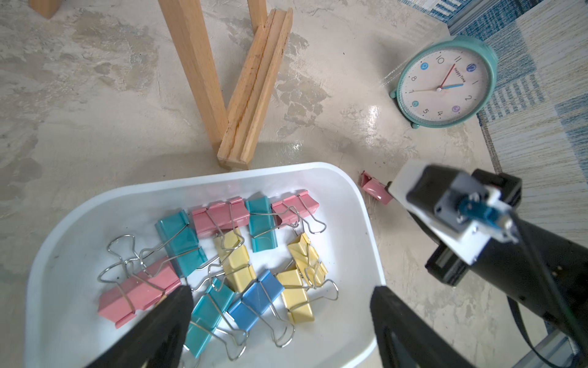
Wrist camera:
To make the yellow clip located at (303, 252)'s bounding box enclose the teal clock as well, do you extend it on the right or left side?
right
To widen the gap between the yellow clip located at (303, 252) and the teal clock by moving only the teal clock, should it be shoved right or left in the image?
right
